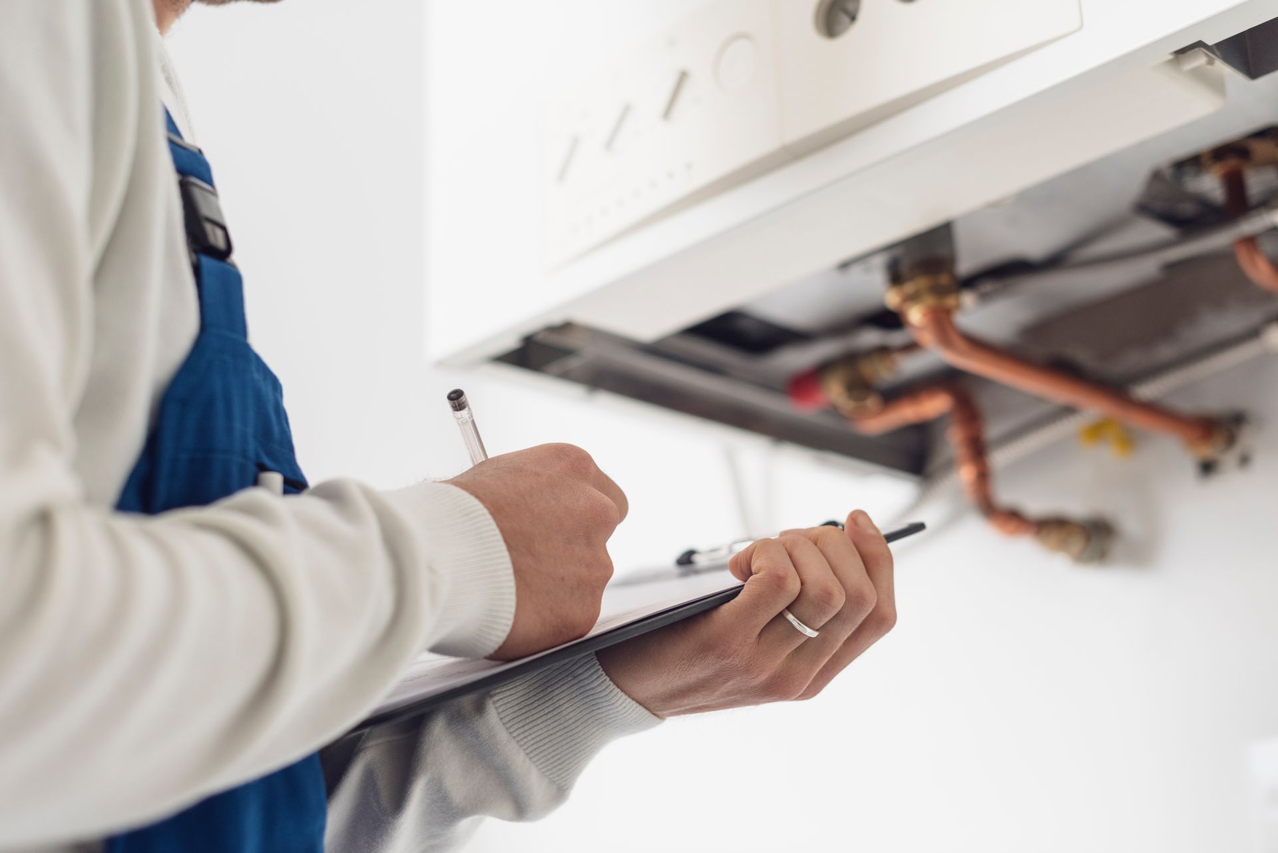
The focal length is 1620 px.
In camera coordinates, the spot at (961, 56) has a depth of 35.9 inches.
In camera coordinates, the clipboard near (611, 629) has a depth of 26.6 inches.
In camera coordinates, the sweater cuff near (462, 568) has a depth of 26.0 inches.
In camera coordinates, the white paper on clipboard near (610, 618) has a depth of 30.0 inches.
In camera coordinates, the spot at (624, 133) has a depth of 43.5 inches.
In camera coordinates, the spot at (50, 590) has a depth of 21.6 inches.
